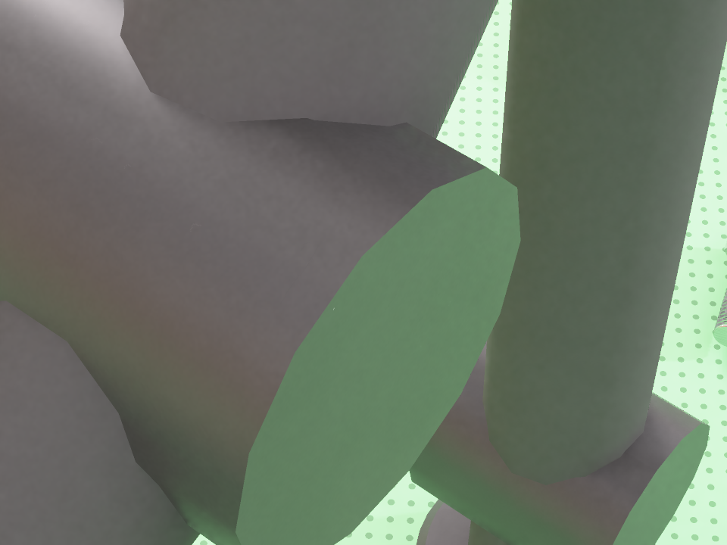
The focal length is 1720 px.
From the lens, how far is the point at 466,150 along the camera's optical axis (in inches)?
35.82

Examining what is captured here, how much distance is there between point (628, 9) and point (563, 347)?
14.7cm

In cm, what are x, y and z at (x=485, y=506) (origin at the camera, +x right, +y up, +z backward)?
(4.5, -8.6, -63.1)

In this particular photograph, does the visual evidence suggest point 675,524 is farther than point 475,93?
No

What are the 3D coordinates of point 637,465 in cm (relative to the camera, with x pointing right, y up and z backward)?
(9.6, -6.8, -60.4)

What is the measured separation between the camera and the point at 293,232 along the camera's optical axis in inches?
10.15

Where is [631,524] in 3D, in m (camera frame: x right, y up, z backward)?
(0.095, -0.089, -0.611)

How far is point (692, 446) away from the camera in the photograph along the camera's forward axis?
2.077 ft

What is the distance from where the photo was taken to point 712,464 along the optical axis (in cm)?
78.4

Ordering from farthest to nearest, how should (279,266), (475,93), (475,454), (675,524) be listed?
1. (475,93)
2. (675,524)
3. (475,454)
4. (279,266)

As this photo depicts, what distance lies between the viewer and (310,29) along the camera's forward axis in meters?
0.270

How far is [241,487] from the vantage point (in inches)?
10.26

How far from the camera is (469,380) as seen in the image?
62.9cm

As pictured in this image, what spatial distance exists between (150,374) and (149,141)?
0.037 m

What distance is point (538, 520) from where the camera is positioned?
61.7 centimetres

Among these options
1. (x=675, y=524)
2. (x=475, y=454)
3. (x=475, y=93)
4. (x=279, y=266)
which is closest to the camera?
(x=279, y=266)

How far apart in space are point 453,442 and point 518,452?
31 mm

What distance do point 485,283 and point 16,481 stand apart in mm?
89

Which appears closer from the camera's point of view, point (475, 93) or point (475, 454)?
point (475, 454)

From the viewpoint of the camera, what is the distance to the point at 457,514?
0.723 meters

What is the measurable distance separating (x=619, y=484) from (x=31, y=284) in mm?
367

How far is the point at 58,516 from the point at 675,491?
0.415 metres
